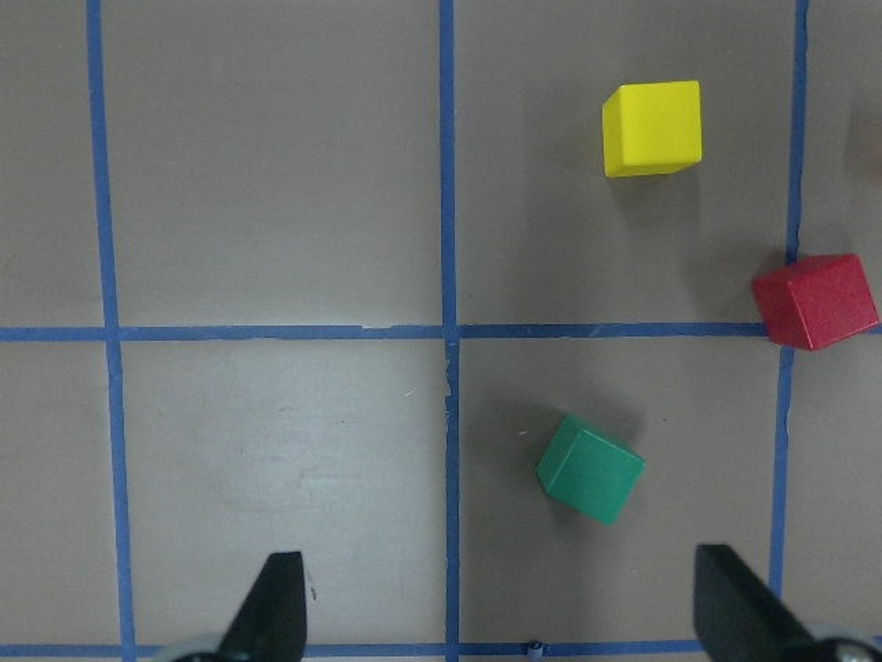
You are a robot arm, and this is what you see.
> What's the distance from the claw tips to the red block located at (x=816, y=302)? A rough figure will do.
around 34 centimeters
